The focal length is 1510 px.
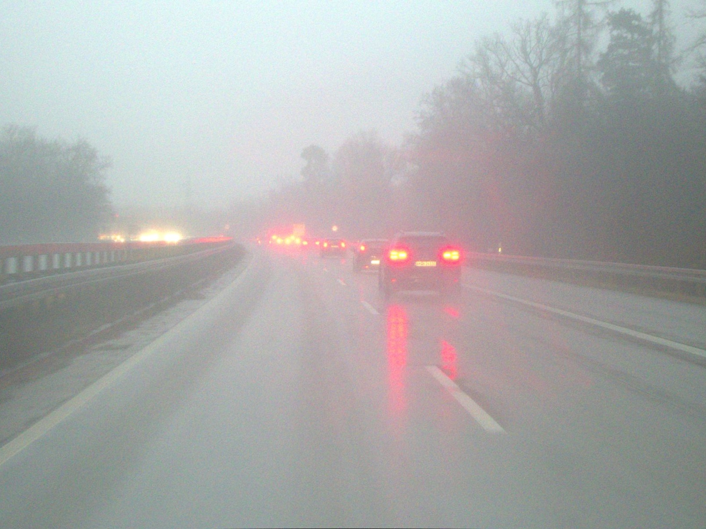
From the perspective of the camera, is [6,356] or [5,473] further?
[6,356]

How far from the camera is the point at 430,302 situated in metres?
35.2

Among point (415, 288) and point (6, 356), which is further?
point (415, 288)

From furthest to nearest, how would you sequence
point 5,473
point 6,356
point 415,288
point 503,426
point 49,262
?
point 415,288 → point 49,262 → point 6,356 → point 503,426 → point 5,473

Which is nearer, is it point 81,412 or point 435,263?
point 81,412

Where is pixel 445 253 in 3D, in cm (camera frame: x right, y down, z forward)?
(214, -25, 3518)

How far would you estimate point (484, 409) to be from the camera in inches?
528

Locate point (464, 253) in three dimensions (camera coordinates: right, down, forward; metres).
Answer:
(2.60, -0.25, 35.11)

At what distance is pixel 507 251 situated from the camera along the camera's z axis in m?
70.4

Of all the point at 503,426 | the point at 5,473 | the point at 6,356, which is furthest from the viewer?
the point at 6,356

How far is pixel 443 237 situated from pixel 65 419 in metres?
23.3

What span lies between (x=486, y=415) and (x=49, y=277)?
501 inches

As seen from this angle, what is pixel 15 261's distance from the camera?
21462 mm

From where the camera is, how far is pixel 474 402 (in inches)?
551

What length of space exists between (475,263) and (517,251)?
3546 cm

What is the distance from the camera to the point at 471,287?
35294 millimetres

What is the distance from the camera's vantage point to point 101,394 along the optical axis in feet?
46.8

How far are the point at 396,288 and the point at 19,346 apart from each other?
20010 mm

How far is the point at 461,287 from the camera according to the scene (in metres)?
35.3

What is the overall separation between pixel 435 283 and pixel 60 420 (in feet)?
77.1

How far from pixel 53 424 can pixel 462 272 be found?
23457 millimetres

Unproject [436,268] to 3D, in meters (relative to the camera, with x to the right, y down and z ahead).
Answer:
(1.93, 0.09, 35.11)

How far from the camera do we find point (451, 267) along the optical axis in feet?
115
